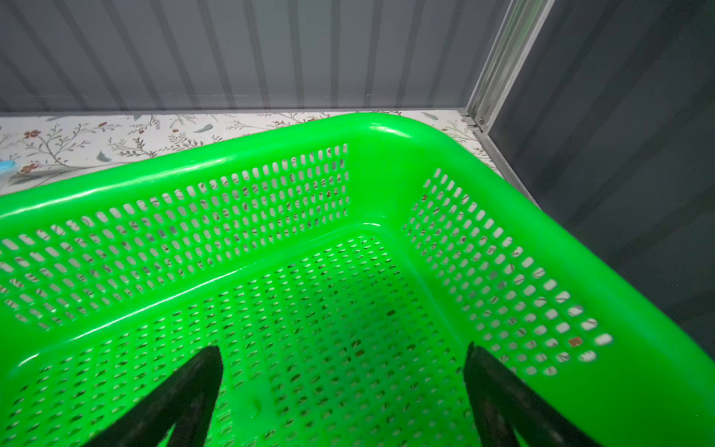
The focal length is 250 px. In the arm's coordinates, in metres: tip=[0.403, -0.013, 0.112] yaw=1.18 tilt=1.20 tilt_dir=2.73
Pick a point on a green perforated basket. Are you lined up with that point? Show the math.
Green perforated basket: pixel (331, 247)
Where the gripper would land if lowered straight down: (334, 402)
Error right in the image ≈ -0.005 m
Error up in the image ≈ 0.114 m
Image right, in the arm's axes = (cos(yaw), sin(yaw)) = (cos(1.18), sin(1.18)) = (0.381, 0.925)
Image up, in the arm's axes = (-sin(yaw), cos(yaw)) = (-0.925, 0.381)
Move = error right × image right + error up × image up = -0.005 × (0.381, 0.925) + 0.114 × (-0.925, 0.381) = (-0.107, 0.039) m
New position = tip + move = (0.403, -0.013) + (-0.107, 0.039) = (0.296, 0.026) m
Distance to move = √((-0.107)² + 0.039²) = 0.114 m
Lined up (within 0.02 m)? 0.114 ≥ 0.02, so no
